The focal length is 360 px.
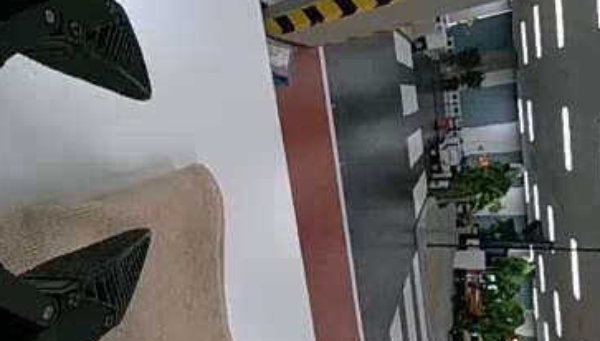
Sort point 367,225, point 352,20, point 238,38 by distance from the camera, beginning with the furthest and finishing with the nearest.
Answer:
point 367,225
point 352,20
point 238,38

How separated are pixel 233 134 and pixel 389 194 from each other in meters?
4.727

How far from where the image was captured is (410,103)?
23.703ft

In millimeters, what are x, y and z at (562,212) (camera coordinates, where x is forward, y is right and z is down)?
(8162, 5785, 927)

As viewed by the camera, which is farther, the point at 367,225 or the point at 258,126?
the point at 367,225

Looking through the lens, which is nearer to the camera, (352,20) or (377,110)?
(352,20)

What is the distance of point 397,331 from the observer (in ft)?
15.252

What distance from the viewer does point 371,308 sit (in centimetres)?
374.0

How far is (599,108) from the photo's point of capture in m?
5.422

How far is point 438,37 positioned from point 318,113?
671.0 cm

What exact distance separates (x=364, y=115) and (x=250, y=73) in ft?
12.416

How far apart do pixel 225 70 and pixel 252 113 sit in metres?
0.064

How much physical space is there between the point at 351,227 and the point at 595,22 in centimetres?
496.9

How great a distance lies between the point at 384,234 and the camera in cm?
450.4

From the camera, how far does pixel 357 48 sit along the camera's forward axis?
4.085 meters

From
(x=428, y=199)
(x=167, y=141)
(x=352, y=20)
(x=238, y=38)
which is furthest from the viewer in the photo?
(x=428, y=199)

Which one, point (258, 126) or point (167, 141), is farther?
point (258, 126)

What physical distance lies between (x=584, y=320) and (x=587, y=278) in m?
1.056

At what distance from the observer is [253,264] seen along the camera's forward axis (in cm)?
42.4

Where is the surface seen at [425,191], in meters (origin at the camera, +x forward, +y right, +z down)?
(8.180, 2.800, 0.459)

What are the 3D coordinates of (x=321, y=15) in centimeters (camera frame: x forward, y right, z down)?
(199.5, 11.8, -86.8)

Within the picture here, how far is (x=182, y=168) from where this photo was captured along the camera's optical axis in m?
0.318

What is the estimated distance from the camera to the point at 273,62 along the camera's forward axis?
1982 mm
